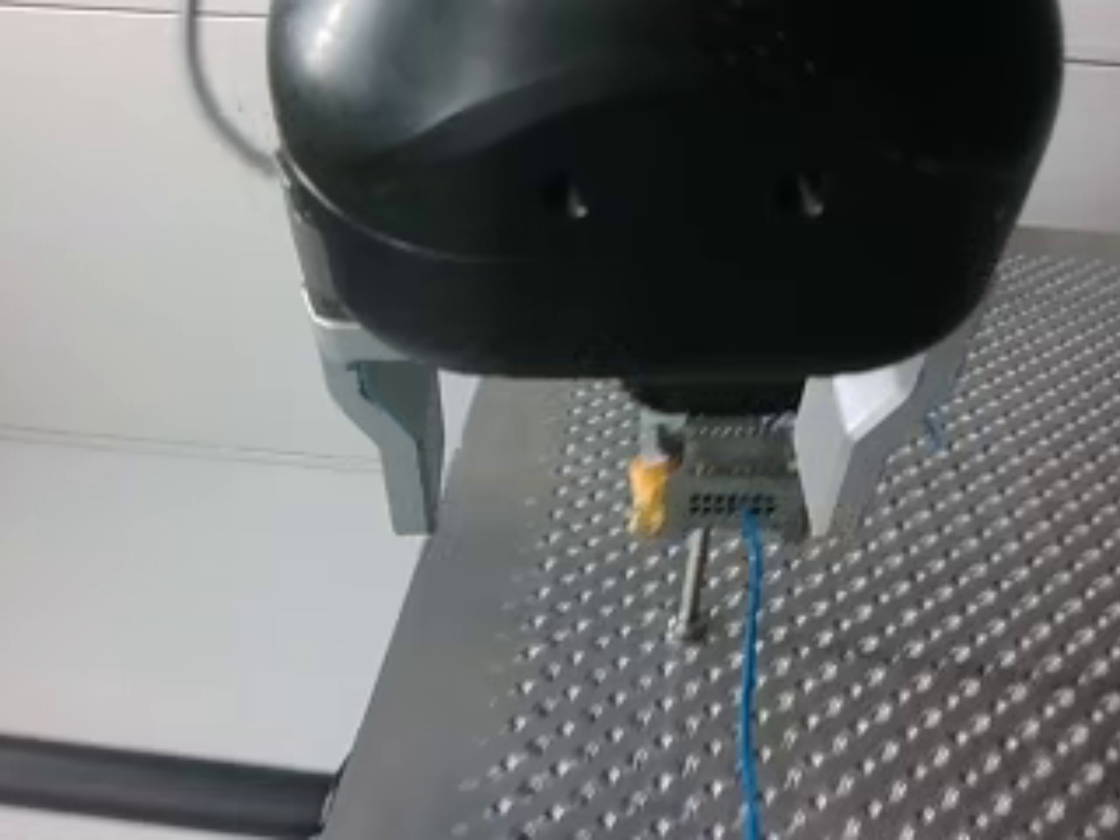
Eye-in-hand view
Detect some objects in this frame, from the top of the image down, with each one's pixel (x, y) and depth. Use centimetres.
- orange plastic part: [649, 477], 36.2 cm
- silver metal rod: [687, 624], 48.3 cm

